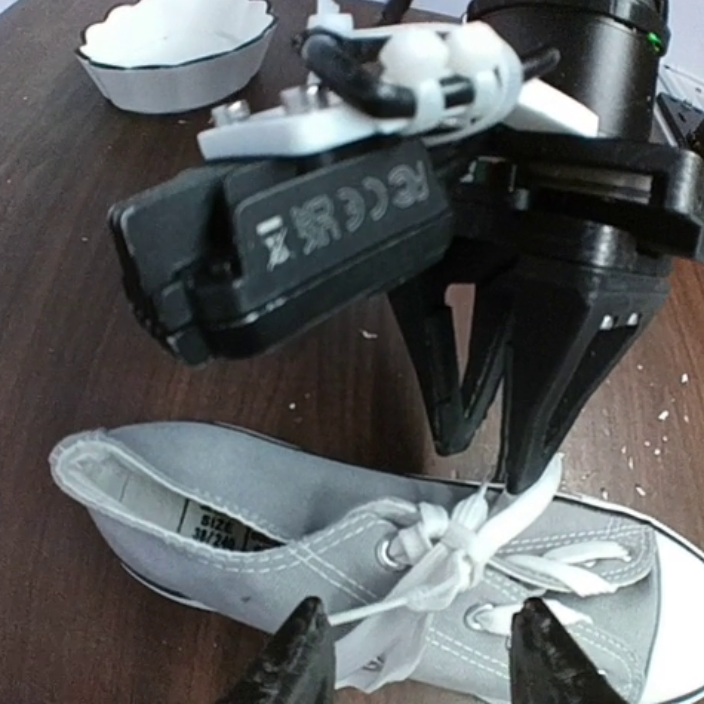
From the camera's view, if a tape measure were pulled out from the shoe to reach the gripper, which way would it extend, right or left?
A: left B: right
-> B
Which of the image's two halves, right or left, should you print if you want the shoe in the print?
A: left B: right
-> A
